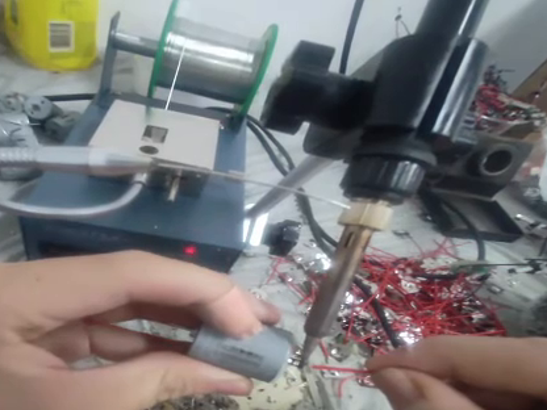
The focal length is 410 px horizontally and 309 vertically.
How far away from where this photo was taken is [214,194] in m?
0.240

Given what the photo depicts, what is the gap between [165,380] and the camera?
112mm

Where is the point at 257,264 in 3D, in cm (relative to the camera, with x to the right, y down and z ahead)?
(-1.1, 5.5, 29.4)

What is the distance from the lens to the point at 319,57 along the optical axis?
0.134 meters

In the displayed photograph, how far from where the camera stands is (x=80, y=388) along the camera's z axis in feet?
0.313

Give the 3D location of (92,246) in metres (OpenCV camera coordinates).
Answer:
(-0.092, 0.026, 0.200)

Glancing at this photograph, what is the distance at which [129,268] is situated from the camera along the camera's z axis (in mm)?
99

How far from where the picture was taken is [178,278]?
4.15 inches

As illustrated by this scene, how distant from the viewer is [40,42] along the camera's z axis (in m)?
0.421

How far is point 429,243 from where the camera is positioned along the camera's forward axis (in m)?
0.395

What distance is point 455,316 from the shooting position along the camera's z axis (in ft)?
1.022

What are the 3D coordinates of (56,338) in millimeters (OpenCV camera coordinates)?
(-77, 62, 128)
